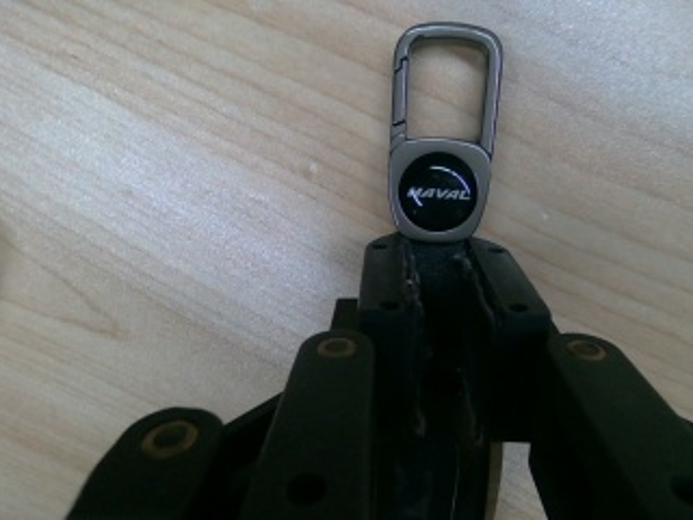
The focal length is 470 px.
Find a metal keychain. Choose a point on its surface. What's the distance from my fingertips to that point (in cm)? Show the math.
Where the fingertips would meet: pixel (430, 296), depth ~ 11.2 cm
Metal keychain: pixel (436, 167), depth ~ 8.2 cm
Forward = object depth - fingertip depth = 8.2 - 11.2 = -3.0 cm
Right of the fingertips ~ -0.1 cm
Down from the fingertips ~ -2.5 cm
Distance = sqrt(forward**2 + right**2 + down**2) = sqrt((-3.0)**2 + (-0.1)**2 + (-2.5)**2) = 3.9 cm
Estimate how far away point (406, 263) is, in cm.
8.6
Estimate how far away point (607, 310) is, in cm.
10.9
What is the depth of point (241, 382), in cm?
11.5
